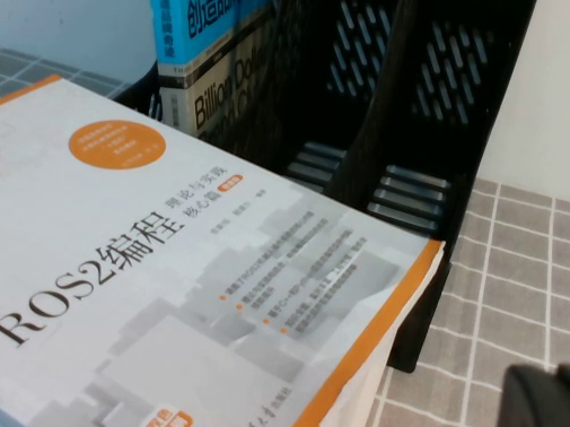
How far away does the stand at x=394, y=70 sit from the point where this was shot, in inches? Close to 20.0 inches.
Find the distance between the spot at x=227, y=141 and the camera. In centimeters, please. I'd estimate 45.6 centimeters.
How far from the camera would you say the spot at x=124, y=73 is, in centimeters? It's roughly 66.7 centimeters from the lens.
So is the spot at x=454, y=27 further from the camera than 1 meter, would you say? No.
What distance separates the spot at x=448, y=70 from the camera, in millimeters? That's 561 millimeters.
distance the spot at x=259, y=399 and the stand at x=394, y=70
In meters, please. About 0.325 meters, straight-line.
